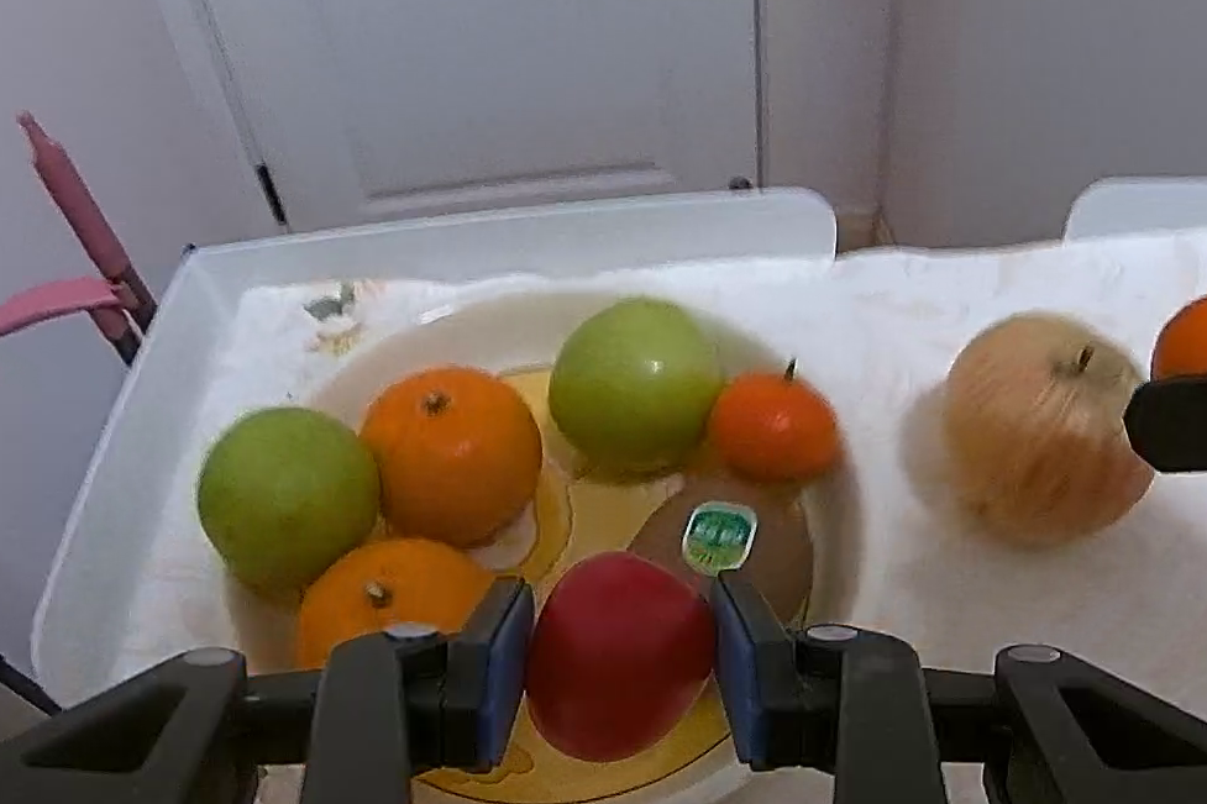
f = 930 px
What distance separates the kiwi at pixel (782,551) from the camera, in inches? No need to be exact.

10 inches

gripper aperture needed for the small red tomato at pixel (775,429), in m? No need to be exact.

0.04 meters

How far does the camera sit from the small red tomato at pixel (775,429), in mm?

259 millimeters

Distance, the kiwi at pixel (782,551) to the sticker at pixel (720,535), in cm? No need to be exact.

2 centimeters

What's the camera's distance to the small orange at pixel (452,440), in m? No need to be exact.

0.27 meters

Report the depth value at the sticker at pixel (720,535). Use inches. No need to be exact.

10 inches

